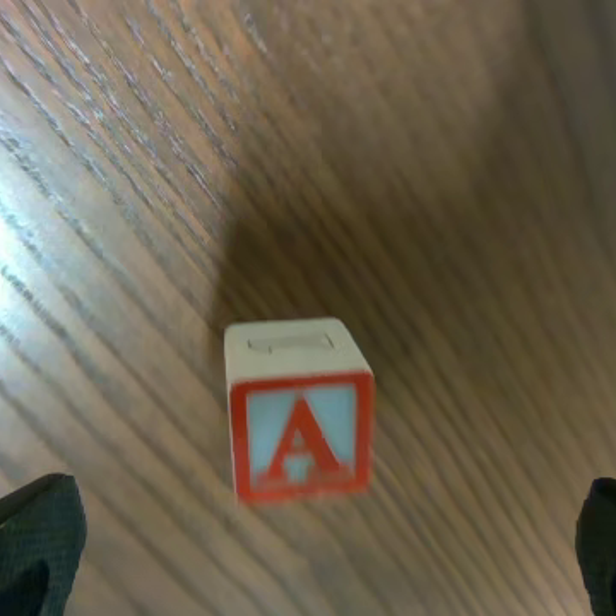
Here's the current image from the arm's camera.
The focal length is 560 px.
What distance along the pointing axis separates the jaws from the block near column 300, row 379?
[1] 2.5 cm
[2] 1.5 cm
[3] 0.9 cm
1
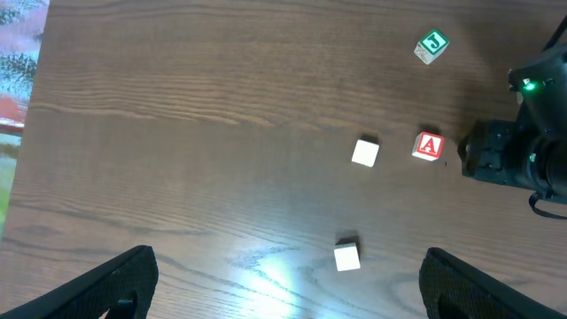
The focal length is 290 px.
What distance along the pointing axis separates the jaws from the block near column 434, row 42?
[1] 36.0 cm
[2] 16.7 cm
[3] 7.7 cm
1
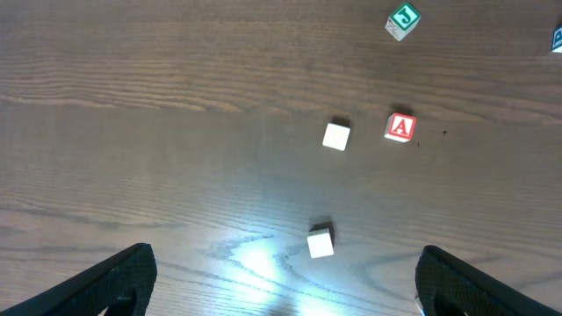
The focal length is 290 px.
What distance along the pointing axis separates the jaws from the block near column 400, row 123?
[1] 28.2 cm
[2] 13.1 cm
1
